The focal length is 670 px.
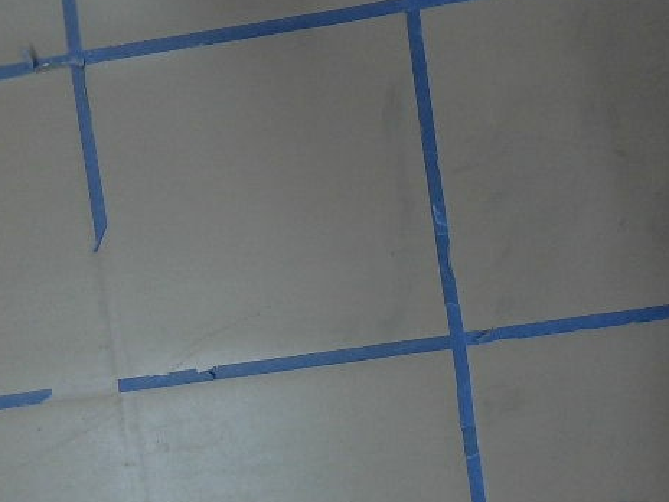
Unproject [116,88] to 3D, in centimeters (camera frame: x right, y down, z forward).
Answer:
(-15.7, -11.7, 49.4)

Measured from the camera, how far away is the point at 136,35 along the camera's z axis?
0.492 meters

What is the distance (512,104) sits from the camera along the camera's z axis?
46.9cm

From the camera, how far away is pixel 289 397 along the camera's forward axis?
48.4cm

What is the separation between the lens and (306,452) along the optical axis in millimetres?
483

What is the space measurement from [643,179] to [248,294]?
28.9cm

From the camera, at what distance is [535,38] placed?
0.467m

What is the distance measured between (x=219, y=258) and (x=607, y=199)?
0.277 metres

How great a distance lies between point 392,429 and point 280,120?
23.5cm

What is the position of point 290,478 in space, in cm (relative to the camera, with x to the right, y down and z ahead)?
(-3.2, 16.6, 48.5)

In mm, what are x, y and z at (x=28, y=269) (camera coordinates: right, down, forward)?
(-225, 13, 499)

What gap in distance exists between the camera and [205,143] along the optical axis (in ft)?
1.601

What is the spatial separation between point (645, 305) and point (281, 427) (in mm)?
273

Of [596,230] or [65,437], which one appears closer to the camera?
[596,230]

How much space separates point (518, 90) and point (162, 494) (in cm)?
38.8

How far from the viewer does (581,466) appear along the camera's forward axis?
46.7cm

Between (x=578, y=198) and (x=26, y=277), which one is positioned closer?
(x=578, y=198)

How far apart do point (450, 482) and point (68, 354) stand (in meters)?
0.295

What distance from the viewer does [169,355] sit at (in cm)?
49.1

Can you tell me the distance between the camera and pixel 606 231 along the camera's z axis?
1.523ft
